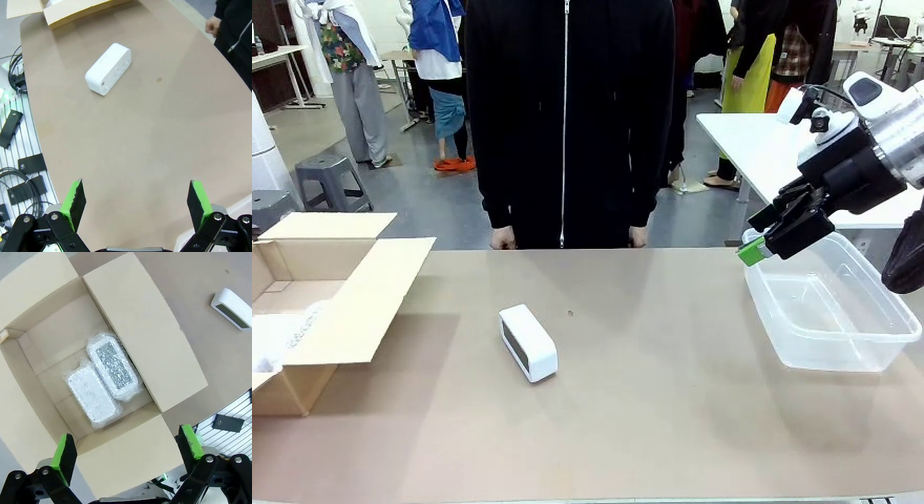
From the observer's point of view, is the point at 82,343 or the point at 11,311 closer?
the point at 11,311

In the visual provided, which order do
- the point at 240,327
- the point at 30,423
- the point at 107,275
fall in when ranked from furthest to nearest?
the point at 240,327, the point at 30,423, the point at 107,275

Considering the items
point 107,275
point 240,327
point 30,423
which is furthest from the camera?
point 240,327

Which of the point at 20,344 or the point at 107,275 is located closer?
the point at 107,275

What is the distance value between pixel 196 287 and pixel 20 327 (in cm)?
48.4

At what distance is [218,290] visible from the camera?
1.539 ft

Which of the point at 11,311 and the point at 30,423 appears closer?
the point at 11,311

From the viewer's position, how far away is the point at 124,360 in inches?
17.23

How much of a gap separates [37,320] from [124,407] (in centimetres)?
32.9

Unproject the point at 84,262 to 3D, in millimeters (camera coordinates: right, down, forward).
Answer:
(-111, -316, 444)

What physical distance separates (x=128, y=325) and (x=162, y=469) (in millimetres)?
329

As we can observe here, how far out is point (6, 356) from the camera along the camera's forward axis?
386 mm

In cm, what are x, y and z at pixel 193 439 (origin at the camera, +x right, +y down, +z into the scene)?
(4.4, 4.0, 11.4)

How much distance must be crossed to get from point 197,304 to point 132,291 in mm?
219

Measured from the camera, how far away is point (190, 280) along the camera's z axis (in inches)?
18.22

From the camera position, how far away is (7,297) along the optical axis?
351 mm

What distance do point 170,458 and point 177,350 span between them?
244 mm

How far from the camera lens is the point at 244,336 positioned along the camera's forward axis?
1.624 feet

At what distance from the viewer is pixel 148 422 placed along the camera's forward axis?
418mm

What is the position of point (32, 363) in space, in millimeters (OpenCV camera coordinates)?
(-260, -41, 483)

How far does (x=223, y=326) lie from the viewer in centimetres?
48.8

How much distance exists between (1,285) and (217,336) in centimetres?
58.7

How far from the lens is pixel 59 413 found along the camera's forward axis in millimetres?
505
